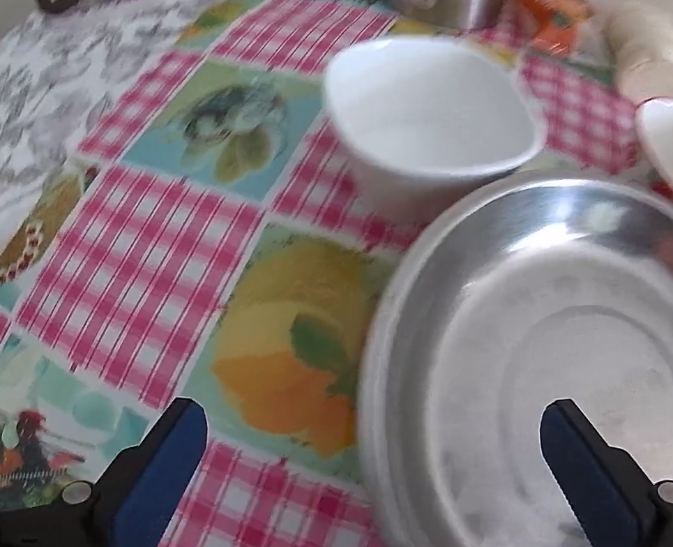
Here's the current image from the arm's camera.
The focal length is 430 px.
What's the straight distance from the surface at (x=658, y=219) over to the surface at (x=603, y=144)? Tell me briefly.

Straight-line distance, the surface at (x=658, y=219) to the surface at (x=603, y=144): 126 mm.

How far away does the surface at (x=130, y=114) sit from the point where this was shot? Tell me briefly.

The camera is separated from the surface at (x=130, y=114) by 284 mm.

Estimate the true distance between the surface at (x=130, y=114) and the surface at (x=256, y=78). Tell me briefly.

A string stretched from the surface at (x=130, y=114) to the surface at (x=256, y=78) would measure 101 mm.

